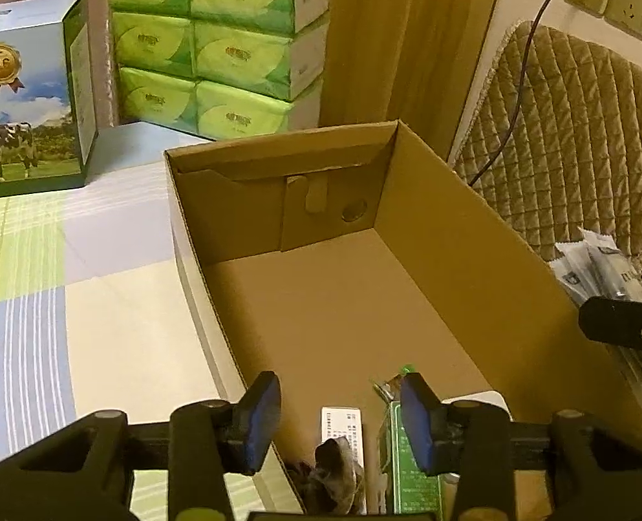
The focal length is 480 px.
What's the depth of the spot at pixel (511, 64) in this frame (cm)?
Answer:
About 70.9cm.
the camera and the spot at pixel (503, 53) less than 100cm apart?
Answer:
yes
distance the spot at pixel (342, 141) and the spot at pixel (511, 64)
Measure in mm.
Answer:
It's about 481mm.
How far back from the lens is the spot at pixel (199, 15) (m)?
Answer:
Depth: 0.475m.
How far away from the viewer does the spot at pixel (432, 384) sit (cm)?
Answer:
I'd say 37.7cm.
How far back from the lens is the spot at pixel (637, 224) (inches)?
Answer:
About 22.5in from the camera.
